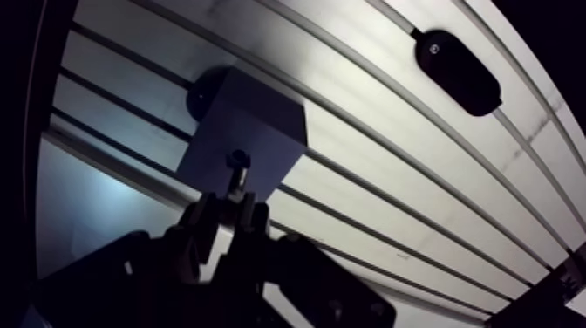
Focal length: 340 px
What's the range from the camera to the surface at 416,25, in millimetres? Write numbers in words.
=> Two hundred forty-nine millimetres.
Tell me if the surface at 458,188 is nearer to the camera than 200 millimetres.
=> Nope.
the surface at 59,223 further than 200 millimetres from cam
=> Yep.
What's the range from the camera to the surface at 567,166, in millimetres? Write numbers in words.
=> Three hundred twenty-eight millimetres.
Work out how far the surface at 171,134 is from the camera's viewpoint. (Unit: millimetres) Write numbers in words.
=> Three hundred twelve millimetres.
